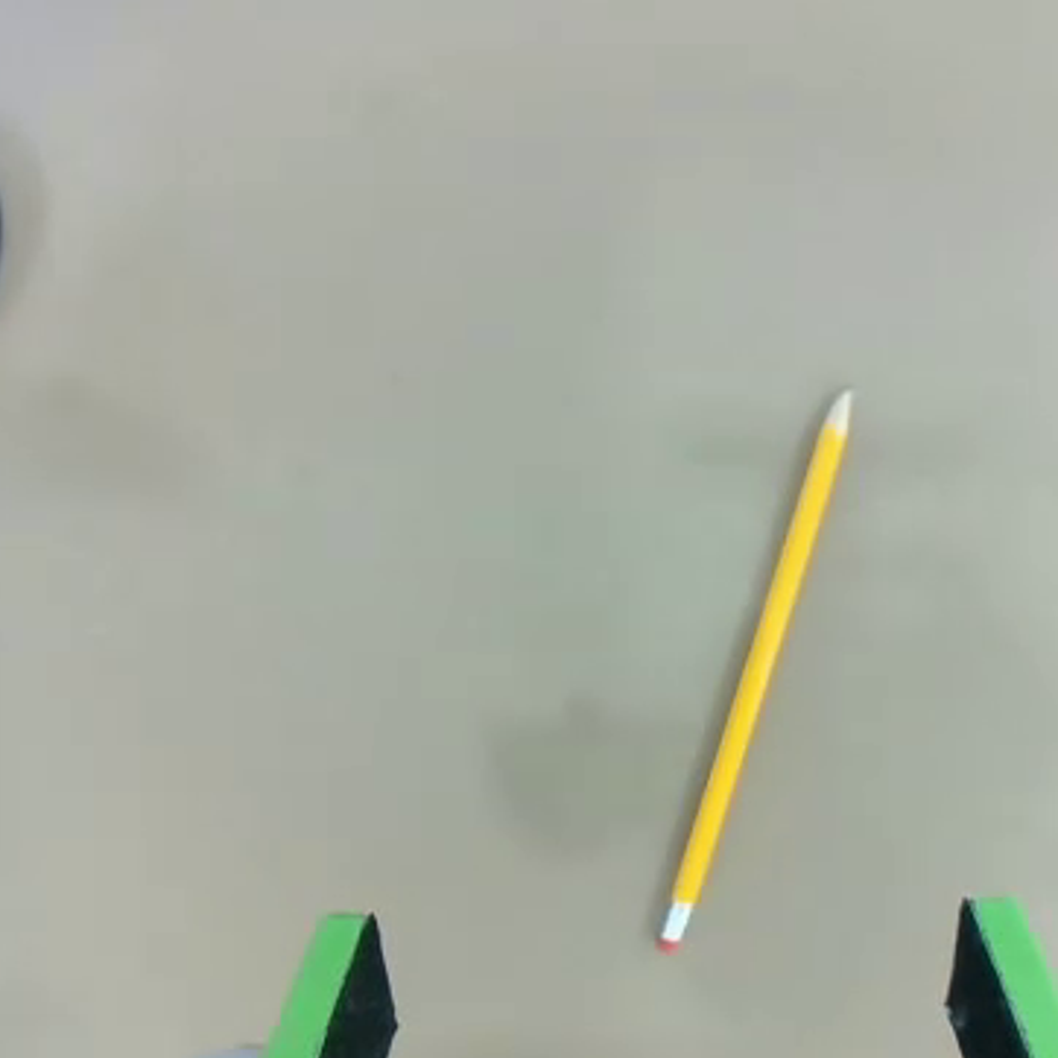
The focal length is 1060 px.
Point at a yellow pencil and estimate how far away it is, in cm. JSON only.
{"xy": [775, 618], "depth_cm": 31.5}
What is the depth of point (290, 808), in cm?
31.2
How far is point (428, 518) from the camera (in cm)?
30.6
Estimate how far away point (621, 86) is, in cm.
29.7
